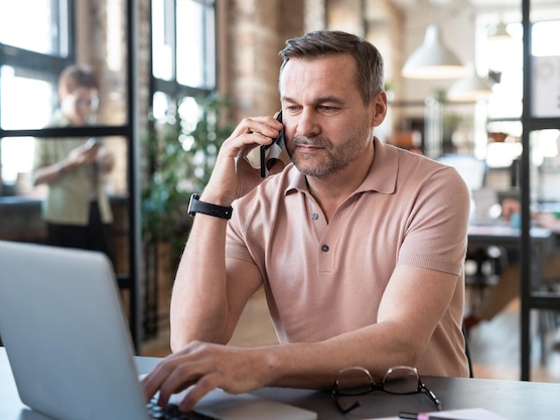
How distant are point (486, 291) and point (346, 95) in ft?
21.0

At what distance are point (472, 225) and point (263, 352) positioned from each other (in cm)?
445

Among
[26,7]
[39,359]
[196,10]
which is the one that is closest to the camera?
[39,359]

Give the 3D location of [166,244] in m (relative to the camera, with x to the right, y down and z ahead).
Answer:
(-0.79, 0.24, 5.86)

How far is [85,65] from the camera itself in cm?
463

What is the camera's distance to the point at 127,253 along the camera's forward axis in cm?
373

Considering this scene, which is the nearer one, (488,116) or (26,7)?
(26,7)

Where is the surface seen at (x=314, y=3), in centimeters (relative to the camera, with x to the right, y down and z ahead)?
(38, -226, 915)

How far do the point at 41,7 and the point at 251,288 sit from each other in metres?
3.19

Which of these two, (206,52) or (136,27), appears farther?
(206,52)

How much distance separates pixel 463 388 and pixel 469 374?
50cm

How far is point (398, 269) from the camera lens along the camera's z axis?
5.53ft

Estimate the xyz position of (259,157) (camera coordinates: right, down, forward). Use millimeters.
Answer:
(-49, -125, 2001)

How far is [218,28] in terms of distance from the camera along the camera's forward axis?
7.46 metres

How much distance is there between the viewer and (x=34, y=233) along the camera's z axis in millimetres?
4109

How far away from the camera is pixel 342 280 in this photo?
71.2 inches

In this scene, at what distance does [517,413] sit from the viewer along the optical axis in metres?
1.27

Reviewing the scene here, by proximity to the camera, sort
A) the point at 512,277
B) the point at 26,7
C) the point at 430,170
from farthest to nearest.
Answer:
the point at 512,277
the point at 26,7
the point at 430,170

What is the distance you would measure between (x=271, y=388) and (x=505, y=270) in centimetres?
412

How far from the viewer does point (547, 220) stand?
11.0 feet

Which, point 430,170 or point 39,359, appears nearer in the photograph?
point 39,359

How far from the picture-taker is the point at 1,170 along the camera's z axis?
13.2ft

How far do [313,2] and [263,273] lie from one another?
297 inches
